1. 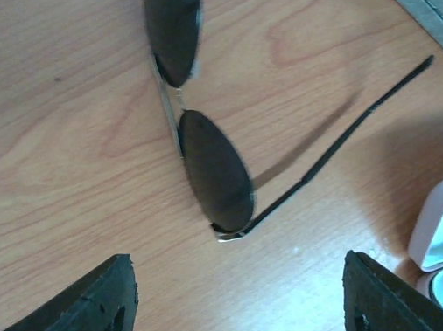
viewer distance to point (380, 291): 70 mm
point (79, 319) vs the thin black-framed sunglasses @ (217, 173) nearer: point (79, 319)
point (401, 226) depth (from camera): 219 mm
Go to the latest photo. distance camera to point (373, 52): 207 mm
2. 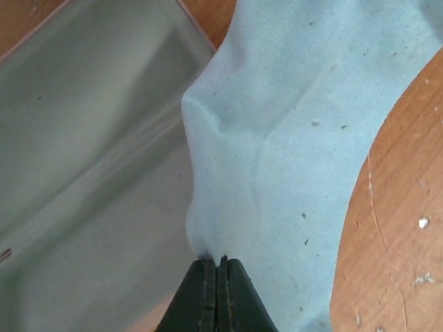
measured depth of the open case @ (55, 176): 177 mm
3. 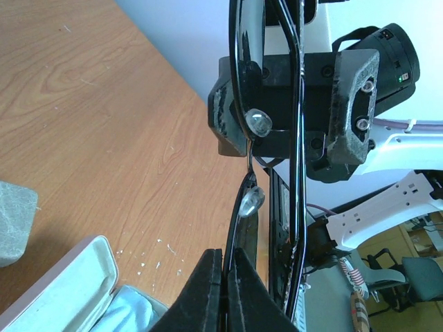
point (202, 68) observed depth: 704 mm
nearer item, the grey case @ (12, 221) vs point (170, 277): the grey case @ (12, 221)
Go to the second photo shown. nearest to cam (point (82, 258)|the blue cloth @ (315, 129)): the blue cloth @ (315, 129)
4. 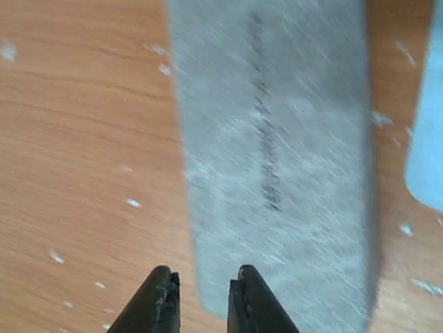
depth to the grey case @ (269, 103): 142 mm
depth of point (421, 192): 165 mm
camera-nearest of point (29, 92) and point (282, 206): point (282, 206)
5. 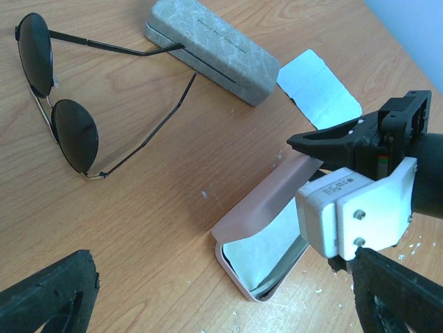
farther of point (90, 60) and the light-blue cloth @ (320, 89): the light-blue cloth @ (320, 89)
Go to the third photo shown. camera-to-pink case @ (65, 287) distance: 245 mm
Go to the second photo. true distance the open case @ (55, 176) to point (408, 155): 172 mm
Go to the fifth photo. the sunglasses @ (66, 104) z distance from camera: 201 mm
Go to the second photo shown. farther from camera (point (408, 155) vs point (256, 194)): point (408, 155)
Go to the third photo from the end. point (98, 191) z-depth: 342 mm
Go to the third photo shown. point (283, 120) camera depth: 179 mm
